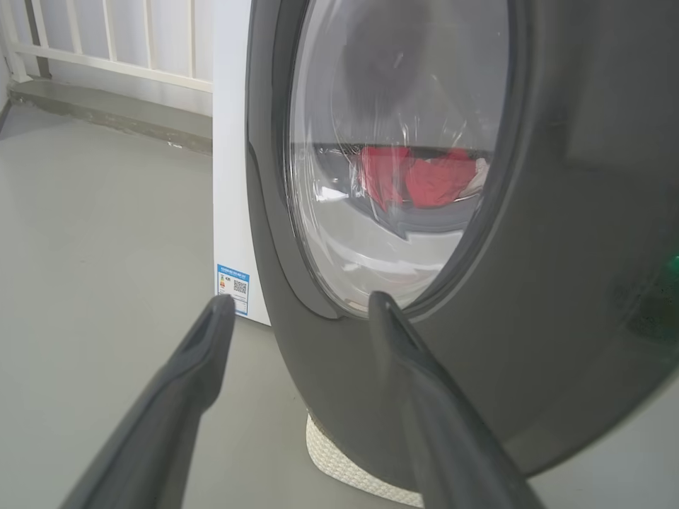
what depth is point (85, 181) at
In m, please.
Approximately 0.980 m.
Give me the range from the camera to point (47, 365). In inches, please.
Point (47, 365) sits about 20.2 in away.
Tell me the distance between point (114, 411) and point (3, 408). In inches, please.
About 6.4 in, straight-line.
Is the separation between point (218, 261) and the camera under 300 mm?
No
